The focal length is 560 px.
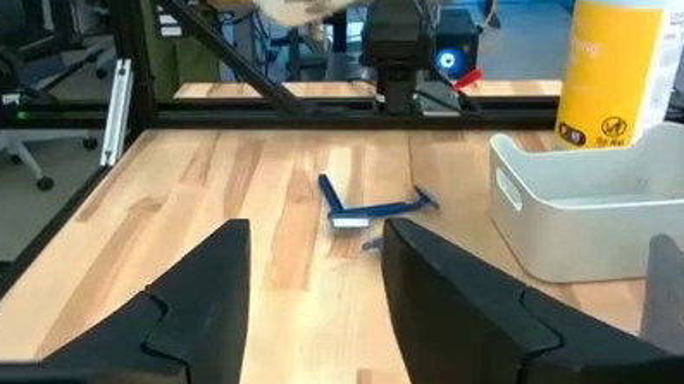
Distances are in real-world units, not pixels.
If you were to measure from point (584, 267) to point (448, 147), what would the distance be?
0.271 m

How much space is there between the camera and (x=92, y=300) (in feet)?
1.561

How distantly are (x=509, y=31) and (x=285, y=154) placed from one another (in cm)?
352.8

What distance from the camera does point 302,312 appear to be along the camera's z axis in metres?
0.470

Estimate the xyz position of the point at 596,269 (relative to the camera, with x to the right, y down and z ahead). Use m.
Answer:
(0.207, 0.062, 0.494)

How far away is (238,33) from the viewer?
1828mm

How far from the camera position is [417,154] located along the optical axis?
709mm

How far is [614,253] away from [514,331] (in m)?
0.462

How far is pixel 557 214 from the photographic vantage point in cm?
45.6

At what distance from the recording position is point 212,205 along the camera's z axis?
0.607 meters

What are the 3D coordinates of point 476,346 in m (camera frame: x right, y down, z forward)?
(0.016, 0.019, 0.074)

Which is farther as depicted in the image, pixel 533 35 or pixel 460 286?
pixel 533 35

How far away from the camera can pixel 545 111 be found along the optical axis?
2.532ft

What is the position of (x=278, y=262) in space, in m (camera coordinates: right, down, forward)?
(-0.061, 0.065, 0.526)

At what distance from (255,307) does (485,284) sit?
0.414m

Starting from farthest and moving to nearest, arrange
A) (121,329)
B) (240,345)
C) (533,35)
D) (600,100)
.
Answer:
(533,35) → (600,100) → (240,345) → (121,329)

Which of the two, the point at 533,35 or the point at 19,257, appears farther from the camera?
the point at 533,35

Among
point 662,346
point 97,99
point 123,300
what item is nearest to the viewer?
point 662,346

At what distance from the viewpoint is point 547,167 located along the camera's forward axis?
584 millimetres

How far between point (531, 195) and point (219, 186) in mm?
340

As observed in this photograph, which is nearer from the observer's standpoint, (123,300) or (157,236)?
(123,300)

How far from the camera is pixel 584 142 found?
65.5cm

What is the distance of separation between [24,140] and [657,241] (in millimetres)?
2706
